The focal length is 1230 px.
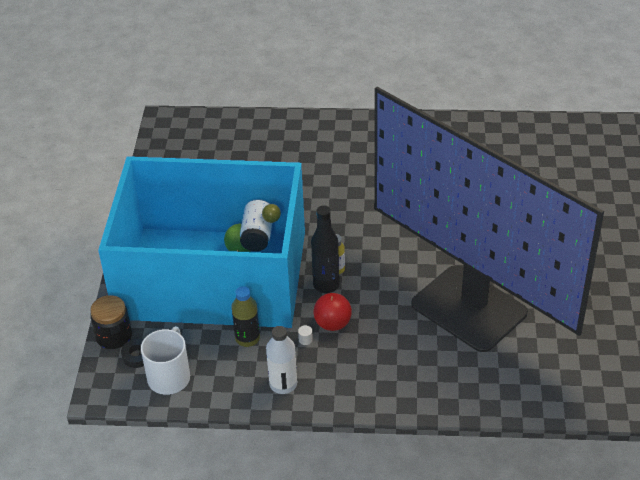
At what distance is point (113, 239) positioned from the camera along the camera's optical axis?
2651mm

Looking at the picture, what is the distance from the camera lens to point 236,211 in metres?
2.86

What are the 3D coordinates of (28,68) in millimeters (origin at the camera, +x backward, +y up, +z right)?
(-4486, 628, -1067)

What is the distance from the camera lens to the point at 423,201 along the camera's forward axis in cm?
262.1

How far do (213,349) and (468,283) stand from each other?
575mm

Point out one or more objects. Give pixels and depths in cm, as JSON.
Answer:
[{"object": "monitor", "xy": [482, 227], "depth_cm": 252.4}, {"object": "jar", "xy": [110, 322], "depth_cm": 261.0}]

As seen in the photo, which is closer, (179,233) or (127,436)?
(179,233)

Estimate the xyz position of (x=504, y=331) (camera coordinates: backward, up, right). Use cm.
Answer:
(-266.3, -19.9, 40.1)

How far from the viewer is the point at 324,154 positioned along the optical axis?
3109mm

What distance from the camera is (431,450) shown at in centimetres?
324.3

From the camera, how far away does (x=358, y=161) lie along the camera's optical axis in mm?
3087

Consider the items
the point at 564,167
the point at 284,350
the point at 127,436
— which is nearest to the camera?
the point at 284,350

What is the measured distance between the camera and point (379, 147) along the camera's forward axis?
262.9 cm

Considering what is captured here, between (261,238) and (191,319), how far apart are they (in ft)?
0.78

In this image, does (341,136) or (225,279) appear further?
(341,136)

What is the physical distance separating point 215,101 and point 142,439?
145.1 centimetres

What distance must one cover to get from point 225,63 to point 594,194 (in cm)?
188.4

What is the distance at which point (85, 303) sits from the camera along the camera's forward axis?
3.65 meters
